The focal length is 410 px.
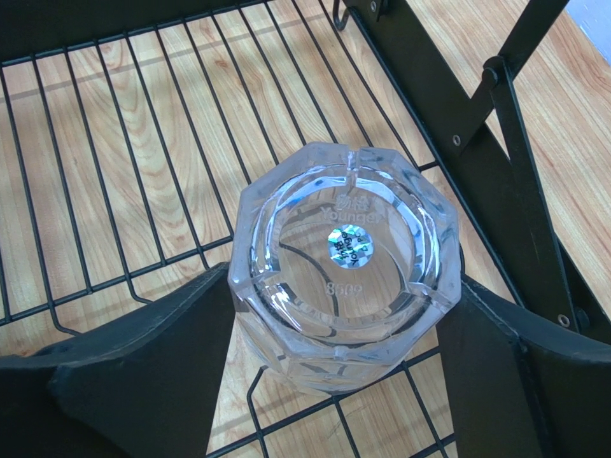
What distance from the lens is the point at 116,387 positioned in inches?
2.83

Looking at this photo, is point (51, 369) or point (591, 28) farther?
point (591, 28)

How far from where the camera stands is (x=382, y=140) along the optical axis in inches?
9.91

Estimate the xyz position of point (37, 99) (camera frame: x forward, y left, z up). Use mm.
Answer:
(265, 167, 81)

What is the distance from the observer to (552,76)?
28.2 centimetres

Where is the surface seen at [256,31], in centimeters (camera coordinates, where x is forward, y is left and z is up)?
(27.9, 3.3, 13.4)

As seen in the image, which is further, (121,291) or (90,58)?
(90,58)

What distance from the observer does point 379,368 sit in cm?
11.7

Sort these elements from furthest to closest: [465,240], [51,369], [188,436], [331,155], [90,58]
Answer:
1. [90,58]
2. [465,240]
3. [331,155]
4. [188,436]
5. [51,369]

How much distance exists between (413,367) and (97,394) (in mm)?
175

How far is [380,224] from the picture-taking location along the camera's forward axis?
11.8 centimetres

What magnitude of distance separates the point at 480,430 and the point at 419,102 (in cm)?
17.9

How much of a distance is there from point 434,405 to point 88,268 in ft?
0.639

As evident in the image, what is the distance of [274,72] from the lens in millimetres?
270

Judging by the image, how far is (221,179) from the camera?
24.6 cm

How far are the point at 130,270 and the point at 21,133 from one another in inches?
4.49

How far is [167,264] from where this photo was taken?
0.227 m
